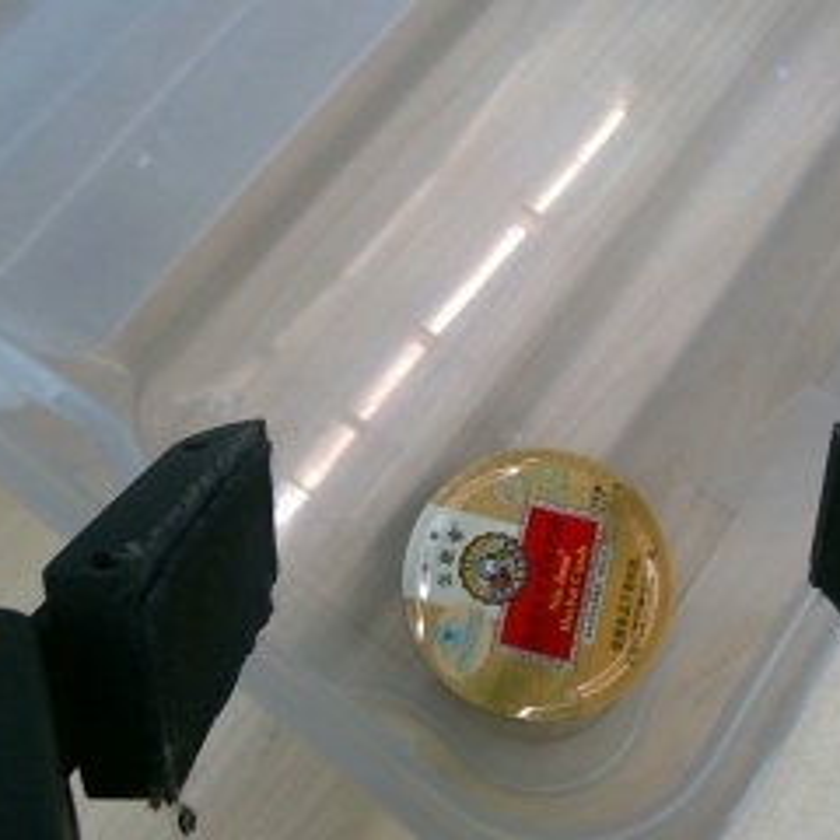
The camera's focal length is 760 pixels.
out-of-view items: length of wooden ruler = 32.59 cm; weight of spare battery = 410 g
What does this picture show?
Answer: A round gold tin with a red label sits in a clear plastic container, with black gripper fingers at the edges of the view.
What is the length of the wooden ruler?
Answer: 32.59 cm
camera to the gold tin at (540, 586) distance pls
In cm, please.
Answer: 19.6 cm.
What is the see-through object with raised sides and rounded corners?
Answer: It is a clear plastic container.
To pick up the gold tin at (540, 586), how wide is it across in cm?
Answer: 6.9 cm.
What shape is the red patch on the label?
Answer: Roughly rectangular
